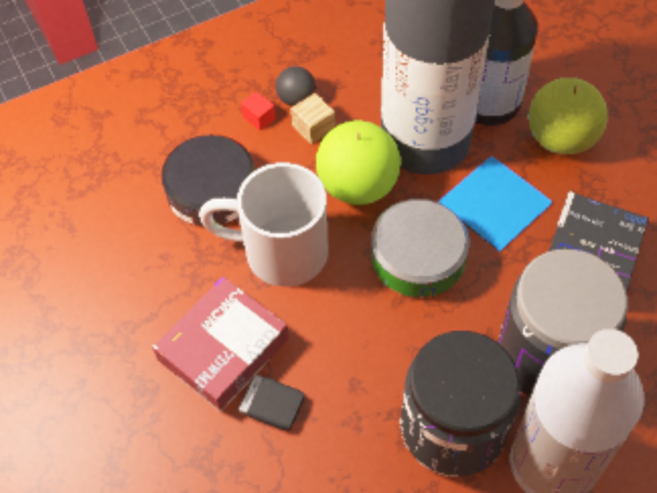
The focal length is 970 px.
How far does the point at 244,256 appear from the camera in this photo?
2.858 feet

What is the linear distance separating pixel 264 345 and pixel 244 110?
0.261m

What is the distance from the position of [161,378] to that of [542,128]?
408mm

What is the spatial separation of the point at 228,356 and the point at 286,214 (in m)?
0.157

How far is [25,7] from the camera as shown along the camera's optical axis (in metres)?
2.002

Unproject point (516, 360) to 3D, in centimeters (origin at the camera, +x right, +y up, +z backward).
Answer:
(14.8, -8.9, -76.2)

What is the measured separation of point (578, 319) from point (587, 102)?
0.251 meters

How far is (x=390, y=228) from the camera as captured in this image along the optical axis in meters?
0.842

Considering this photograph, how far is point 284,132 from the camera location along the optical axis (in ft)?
3.092

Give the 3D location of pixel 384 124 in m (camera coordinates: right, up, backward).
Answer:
(0.052, 0.114, -0.897)

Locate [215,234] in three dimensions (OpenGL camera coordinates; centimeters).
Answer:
(-9.9, 1.1, -85.2)

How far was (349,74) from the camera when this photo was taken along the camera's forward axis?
97.9cm

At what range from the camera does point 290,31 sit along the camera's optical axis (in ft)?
3.318

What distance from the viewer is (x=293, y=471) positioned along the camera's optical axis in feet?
2.522

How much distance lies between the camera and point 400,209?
0.851 m

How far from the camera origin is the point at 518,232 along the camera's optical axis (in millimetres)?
875
